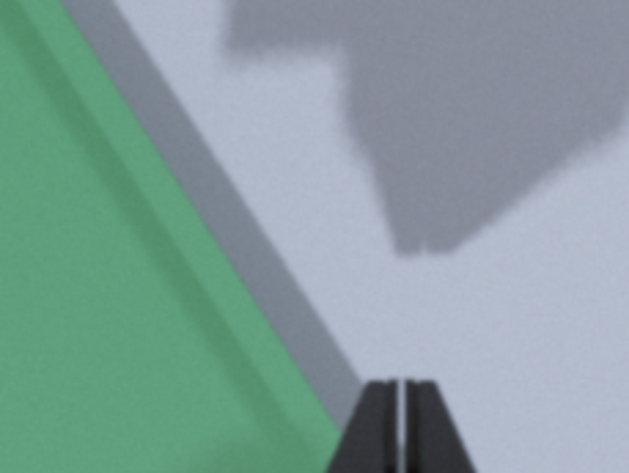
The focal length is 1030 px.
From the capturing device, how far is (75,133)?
0.613 ft

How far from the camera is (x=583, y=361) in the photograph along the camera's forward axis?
0.185 metres

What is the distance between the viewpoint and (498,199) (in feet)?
0.617

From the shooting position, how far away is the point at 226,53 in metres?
0.191

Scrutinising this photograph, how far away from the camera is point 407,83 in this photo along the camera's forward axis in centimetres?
19.1

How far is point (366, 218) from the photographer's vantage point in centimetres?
18.8
